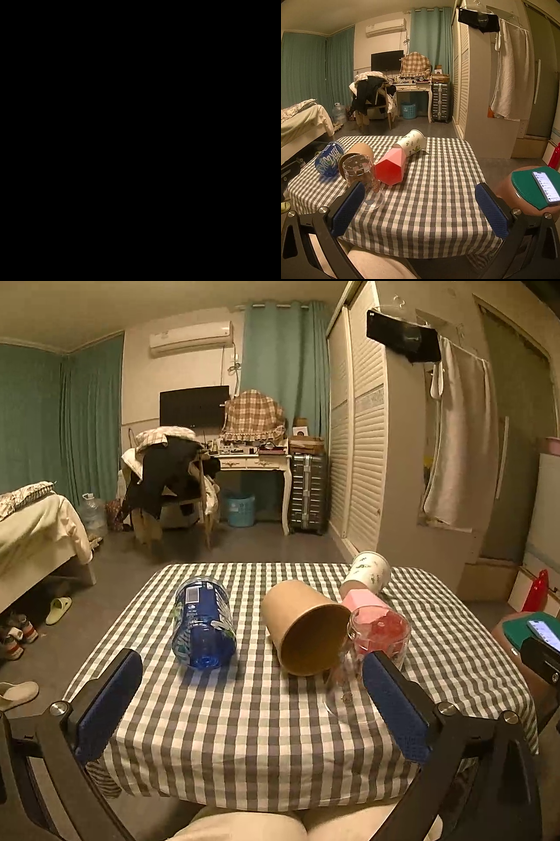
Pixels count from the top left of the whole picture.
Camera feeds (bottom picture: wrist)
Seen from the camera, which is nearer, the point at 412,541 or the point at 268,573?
the point at 268,573

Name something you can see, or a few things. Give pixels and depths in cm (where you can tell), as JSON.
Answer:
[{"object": "checked table", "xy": [262, 735], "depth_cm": 19.6}, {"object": "blue printed cup", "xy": [203, 622], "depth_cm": 24.5}, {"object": "brown paper cup", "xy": [305, 626], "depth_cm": 30.8}, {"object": "clear glass cup", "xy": [376, 639]}, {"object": "wardrobe", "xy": [376, 451], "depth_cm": 132.6}, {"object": "white leaf-print cup", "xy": [367, 573], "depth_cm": 37.9}]

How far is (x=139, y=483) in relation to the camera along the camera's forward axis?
147.0cm

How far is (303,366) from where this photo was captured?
6.933ft

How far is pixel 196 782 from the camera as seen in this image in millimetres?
162

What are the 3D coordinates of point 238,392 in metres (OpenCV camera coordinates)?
(-0.354, -1.649, 2.229)

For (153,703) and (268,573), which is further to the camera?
(268,573)

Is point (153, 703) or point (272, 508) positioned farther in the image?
point (272, 508)

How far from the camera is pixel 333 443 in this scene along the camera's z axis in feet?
7.34

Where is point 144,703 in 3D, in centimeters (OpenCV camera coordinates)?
(-13.0, 13.9, 21.2)

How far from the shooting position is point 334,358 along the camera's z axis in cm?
188.3

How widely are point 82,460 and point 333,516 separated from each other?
2.98m

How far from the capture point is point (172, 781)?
0.16m

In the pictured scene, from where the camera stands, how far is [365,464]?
1.50 m

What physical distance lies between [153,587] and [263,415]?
89.79 inches

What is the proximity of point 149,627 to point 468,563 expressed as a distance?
1.60 m

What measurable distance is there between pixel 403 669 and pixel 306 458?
2076 mm

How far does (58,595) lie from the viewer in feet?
3.97
